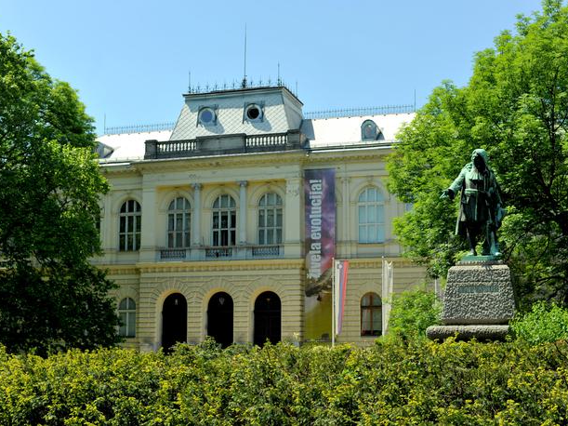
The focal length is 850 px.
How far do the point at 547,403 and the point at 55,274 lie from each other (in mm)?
21877

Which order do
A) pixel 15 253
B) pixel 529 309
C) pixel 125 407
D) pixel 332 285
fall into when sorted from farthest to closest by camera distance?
1. pixel 332 285
2. pixel 15 253
3. pixel 529 309
4. pixel 125 407

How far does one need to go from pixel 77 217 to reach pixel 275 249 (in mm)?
14521

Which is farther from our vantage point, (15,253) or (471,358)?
(15,253)

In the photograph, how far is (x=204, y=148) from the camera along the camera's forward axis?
41851 mm

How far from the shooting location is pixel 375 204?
39.9 meters

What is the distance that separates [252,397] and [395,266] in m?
30.2

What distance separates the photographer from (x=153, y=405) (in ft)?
31.8

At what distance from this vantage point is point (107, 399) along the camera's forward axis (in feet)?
33.2

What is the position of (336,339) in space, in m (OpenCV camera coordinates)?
(2.42, 5.75, 38.54)

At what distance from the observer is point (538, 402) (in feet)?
26.1

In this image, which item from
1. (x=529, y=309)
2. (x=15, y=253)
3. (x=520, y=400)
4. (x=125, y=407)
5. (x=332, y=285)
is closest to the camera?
(x=520, y=400)

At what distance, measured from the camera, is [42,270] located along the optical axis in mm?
27199

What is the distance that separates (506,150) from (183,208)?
23.1 metres

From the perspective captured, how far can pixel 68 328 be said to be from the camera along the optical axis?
85.2 ft

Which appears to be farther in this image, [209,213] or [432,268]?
[209,213]

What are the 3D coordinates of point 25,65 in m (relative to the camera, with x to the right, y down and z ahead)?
(-8.54, -4.87, 28.02)

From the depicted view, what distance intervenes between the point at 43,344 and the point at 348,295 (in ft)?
56.4

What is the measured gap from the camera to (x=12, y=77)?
26.4m

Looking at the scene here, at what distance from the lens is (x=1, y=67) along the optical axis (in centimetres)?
2665

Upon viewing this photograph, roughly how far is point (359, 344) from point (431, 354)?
29923mm

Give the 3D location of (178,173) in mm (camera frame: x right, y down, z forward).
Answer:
(-5239, -1971, 42207)

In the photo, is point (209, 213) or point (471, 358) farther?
point (209, 213)
